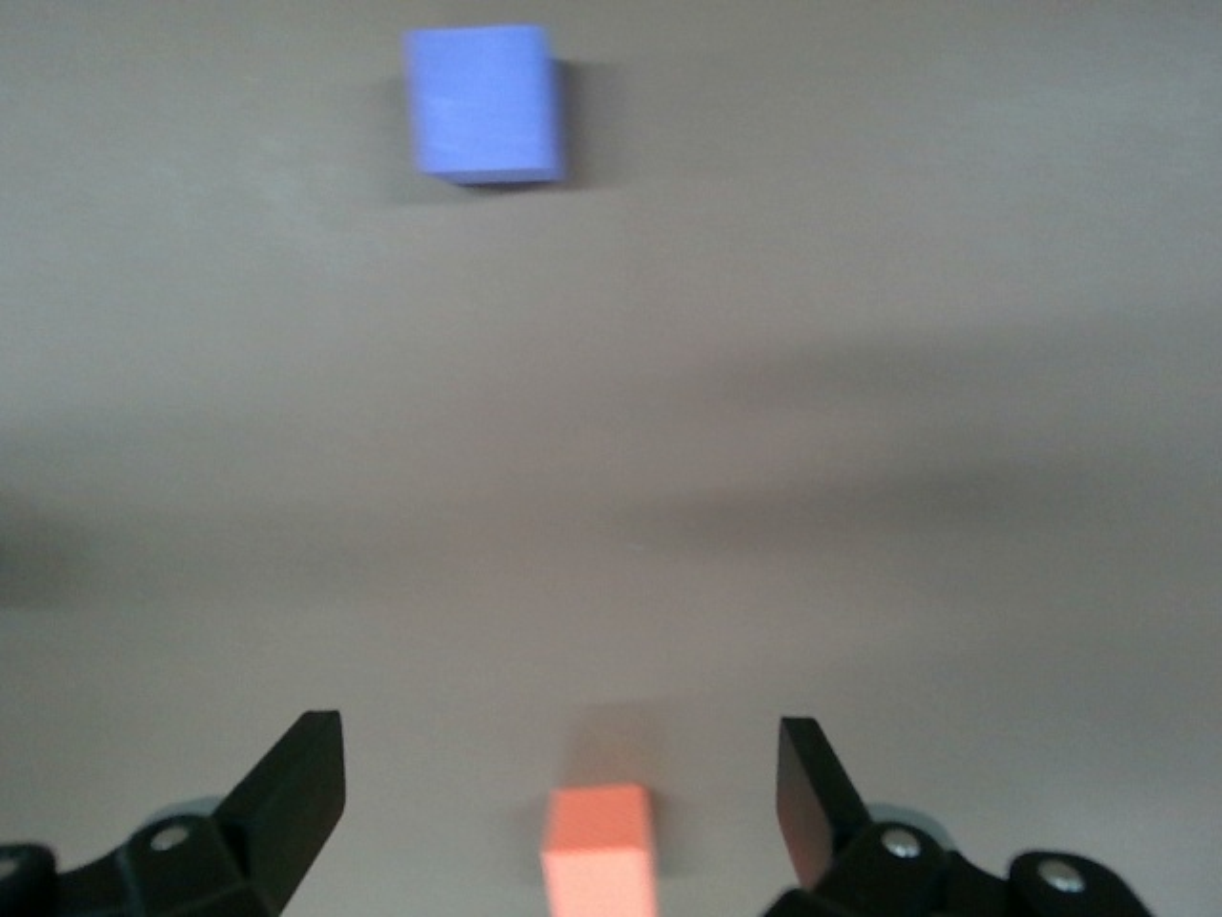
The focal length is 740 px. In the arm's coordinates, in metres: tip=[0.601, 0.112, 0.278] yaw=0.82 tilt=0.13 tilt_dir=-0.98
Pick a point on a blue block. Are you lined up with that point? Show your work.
Blue block: pixel (485, 85)
Spot straight below the gripper: (607, 445)
Offset right in the picture ≈ -0.050 m
Offset up in the picture ≈ 0.181 m
Picture right, in the arm's axes = (cos(yaw), sin(yaw)) = (cos(0.82), sin(0.82)) = (0.682, 0.731)
Picture up, in the arm's axes = (-sin(yaw), cos(yaw)) = (-0.731, 0.682)
Move = offset right · picture right + offset up · picture up = -0.050 · (0.682, 0.731) + 0.181 · (-0.731, 0.682) = (-0.166, 0.087) m
Goal = tip + move = (0.601, 0.112) + (-0.166, 0.087) = (0.435, 0.199) m
Length of the move = √((-0.166)² + 0.087²) = 0.187 m
Lined up (within 0.02 m)? 0.187 ≥ 0.02, so no
